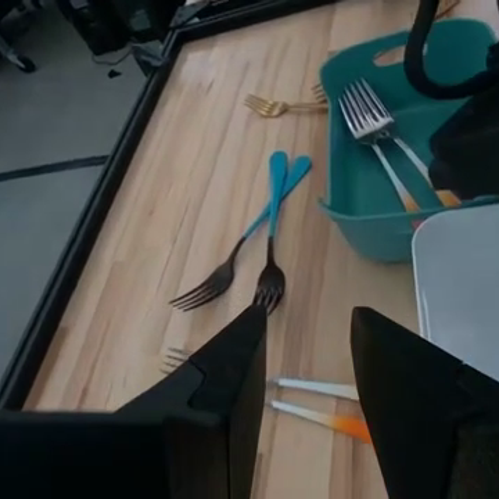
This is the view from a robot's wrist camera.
19 inches forward along the gripper axis — would that still leave it short of the teal tray @ (363, 228)? Reply YES or NO.
NO
Need the left-right offset of the teal tray @ (363, 228) wrt the fingertips.
2 inches to the right
